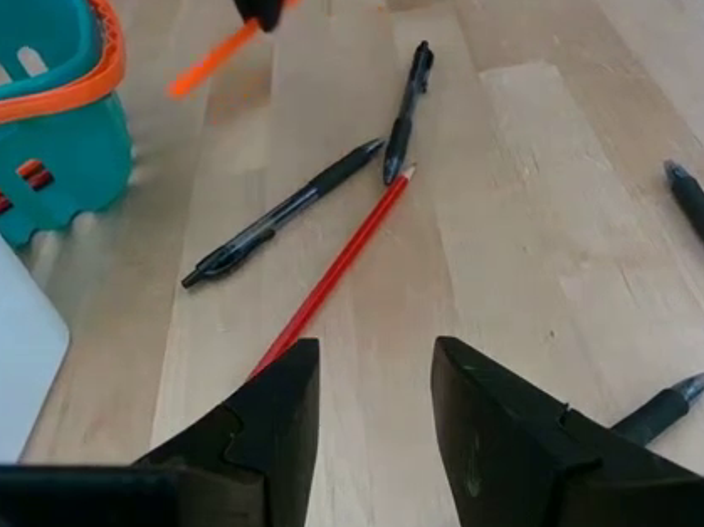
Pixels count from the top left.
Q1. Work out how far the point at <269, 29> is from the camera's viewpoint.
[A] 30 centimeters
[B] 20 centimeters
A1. A

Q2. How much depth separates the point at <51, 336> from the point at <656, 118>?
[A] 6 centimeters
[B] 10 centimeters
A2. A

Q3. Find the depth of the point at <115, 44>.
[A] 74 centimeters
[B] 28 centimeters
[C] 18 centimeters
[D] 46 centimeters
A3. B

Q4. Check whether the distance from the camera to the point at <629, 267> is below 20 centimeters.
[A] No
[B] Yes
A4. A

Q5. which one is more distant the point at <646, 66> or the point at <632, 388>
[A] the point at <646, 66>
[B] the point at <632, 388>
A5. A

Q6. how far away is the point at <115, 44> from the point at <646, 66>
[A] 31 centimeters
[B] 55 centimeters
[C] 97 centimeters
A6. A

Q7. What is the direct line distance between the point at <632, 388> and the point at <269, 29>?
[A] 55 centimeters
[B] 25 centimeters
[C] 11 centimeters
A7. B

